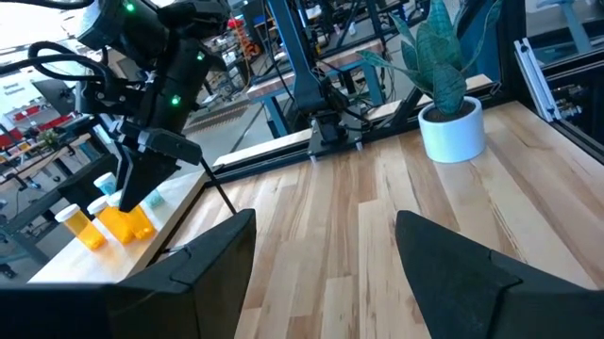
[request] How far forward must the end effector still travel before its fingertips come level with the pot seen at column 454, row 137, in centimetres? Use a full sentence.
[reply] To be level with the pot seen at column 454, row 137, the gripper must still advance 37.4 centimetres.
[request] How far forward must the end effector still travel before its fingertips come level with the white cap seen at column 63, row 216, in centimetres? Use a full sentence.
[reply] To be level with the white cap seen at column 63, row 216, the gripper must still advance 23.9 centimetres.
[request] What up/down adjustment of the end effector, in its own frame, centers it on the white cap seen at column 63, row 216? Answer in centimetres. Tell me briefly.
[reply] Move the gripper 12.6 centimetres down.
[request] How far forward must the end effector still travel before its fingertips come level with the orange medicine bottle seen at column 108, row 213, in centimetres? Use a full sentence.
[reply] To be level with the orange medicine bottle seen at column 108, row 213, the gripper must still advance 23.7 centimetres.
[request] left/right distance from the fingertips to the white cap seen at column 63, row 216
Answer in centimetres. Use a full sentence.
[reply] The side offset from the fingertips to the white cap seen at column 63, row 216 works out to 31.2 centimetres to the left.
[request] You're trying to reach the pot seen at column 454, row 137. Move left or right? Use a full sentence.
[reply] The side of the gripper that the pot seen at column 454, row 137 is on is the right.
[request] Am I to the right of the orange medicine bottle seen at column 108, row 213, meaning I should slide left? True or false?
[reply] True
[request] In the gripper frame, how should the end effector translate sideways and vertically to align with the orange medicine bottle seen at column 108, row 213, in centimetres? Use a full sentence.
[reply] It's 25.3 centimetres to the left and 12.0 centimetres down in the gripper's frame.
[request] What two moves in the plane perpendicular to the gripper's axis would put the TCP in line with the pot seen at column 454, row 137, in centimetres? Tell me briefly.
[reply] Shift 22.5 centimetres to the right and 5.8 centimetres down.
